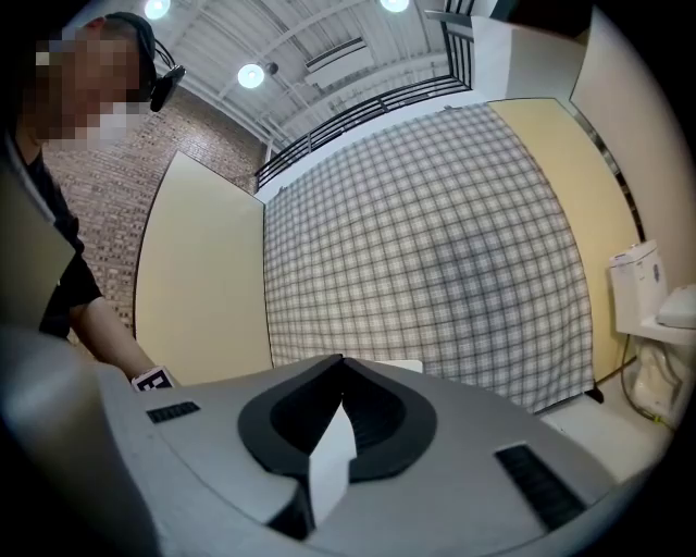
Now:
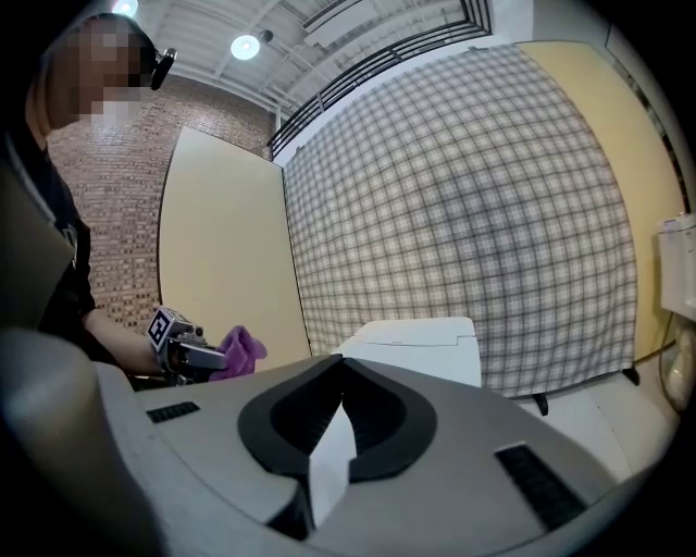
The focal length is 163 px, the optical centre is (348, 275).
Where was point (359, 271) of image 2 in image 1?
[325, 313]
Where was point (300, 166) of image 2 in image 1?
[281, 206]
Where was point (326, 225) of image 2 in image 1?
[299, 266]
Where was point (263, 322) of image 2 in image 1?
[230, 355]
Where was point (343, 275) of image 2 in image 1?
[310, 315]
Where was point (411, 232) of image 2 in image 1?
[373, 280]
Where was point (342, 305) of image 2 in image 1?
[308, 343]
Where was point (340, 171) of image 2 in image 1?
[317, 217]
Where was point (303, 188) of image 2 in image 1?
[282, 228]
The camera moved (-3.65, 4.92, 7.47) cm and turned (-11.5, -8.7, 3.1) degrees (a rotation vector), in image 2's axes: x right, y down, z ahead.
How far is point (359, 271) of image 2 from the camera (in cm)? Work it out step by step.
Same point in image 1: (325, 313)
Lens distortion: small
Corrected for the turn = (325, 313) rotated by (11.5, 8.7, -3.1) degrees = (351, 280)
Parallax in y = 280 − 271 = 9 px, too small to triangulate
Depth ≈ 85.5 cm
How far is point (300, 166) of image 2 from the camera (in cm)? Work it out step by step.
Same point in image 1: (281, 206)
Lens distortion: too large to triangulate
Depth ≈ 109.2 cm
